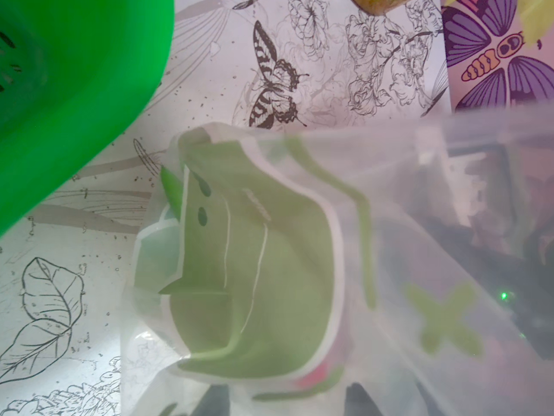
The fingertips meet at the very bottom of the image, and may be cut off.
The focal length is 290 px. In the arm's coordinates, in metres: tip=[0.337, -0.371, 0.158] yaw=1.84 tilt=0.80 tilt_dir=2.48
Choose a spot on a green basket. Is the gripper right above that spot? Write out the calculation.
Green basket: pixel (28, 70)
Where the gripper would land: (158, 307)
Error right in the image ≈ -0.067 m
Error up in the image ≈ 0.133 m
Image right, in the arm's axes = (cos(yaw), sin(yaw)) = (cos(1.84), sin(1.84)) = (-0.266, 0.964)
Image up, in the arm's axes = (-sin(yaw), cos(yaw)) = (-0.964, -0.266)
Move = error right · image right + error up · image up = -0.067 · (-0.266, 0.964) + 0.133 · (-0.964, -0.266) = (-0.110, -0.100) m
Target = tip + move = (0.337, -0.371) + (-0.110, -0.100) = (0.227, -0.471) m
Distance to move = √((-0.110)² + (-0.100)²) = 0.149 m
Lined up (within 0.02 m)? 0.149 ≥ 0.02, so no
